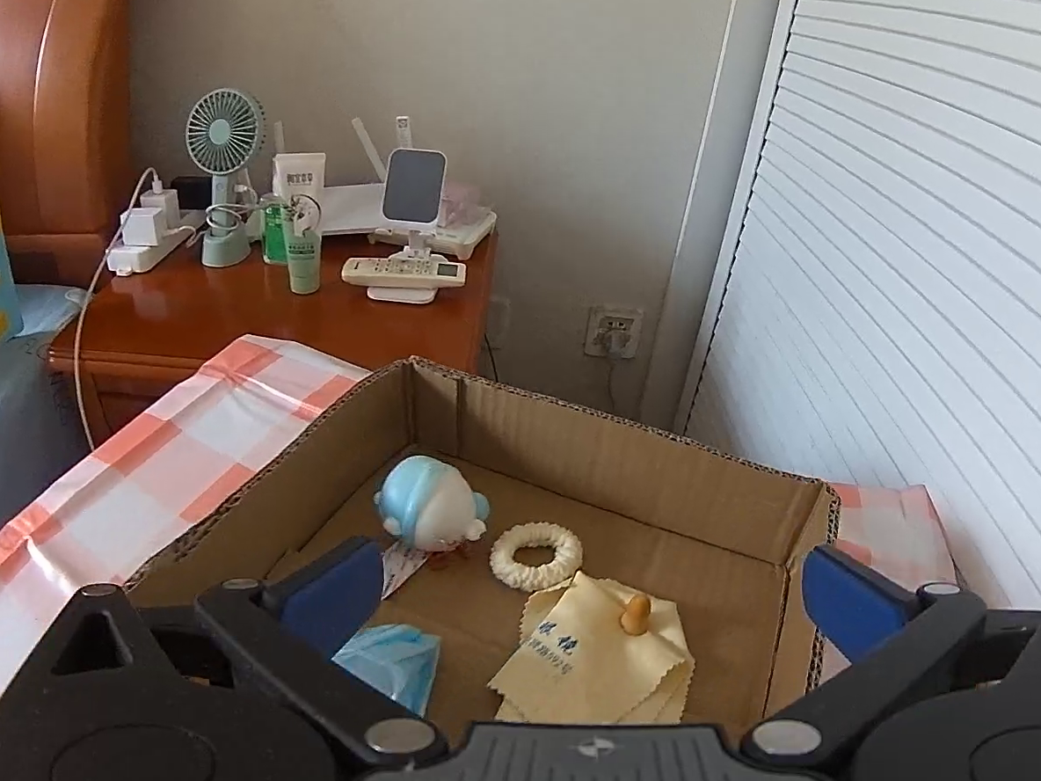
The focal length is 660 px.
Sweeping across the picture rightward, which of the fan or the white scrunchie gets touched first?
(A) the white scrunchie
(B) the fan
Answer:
(B)
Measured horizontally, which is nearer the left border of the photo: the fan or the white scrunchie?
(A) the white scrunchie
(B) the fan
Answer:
(B)
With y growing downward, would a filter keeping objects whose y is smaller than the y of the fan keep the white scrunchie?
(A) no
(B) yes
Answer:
(A)
